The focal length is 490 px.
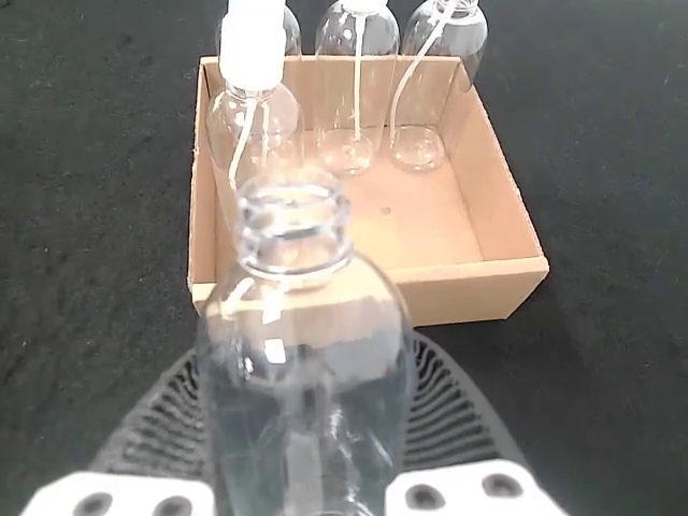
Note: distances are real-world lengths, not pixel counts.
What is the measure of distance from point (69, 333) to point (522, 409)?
0.695 feet

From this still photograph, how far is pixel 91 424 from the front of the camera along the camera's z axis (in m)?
0.209

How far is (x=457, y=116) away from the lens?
27.5 centimetres

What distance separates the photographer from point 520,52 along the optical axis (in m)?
0.354

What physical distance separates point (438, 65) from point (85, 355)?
0.220 metres

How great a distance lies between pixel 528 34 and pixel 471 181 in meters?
0.169

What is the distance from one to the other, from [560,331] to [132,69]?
290mm

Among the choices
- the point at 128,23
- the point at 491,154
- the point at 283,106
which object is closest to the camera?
the point at 283,106

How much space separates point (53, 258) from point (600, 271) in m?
0.284

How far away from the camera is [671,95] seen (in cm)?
33.9

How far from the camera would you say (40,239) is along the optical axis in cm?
25.0

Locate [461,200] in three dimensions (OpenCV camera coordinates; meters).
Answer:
(0.071, -0.030, 0.279)

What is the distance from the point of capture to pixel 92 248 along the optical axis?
24.7 cm

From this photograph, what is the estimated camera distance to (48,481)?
198 millimetres

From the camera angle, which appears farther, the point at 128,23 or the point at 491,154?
the point at 128,23

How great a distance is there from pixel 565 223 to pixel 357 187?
0.395 feet

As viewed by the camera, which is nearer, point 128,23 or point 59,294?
point 59,294

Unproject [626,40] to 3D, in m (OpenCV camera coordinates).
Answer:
(0.216, -0.159, 0.365)

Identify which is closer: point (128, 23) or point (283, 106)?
point (283, 106)

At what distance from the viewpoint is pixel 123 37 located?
318mm

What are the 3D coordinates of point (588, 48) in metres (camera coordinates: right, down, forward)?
(0.183, -0.149, 0.357)

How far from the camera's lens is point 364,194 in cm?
27.5

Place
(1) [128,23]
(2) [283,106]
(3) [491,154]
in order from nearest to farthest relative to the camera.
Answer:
(2) [283,106] < (3) [491,154] < (1) [128,23]
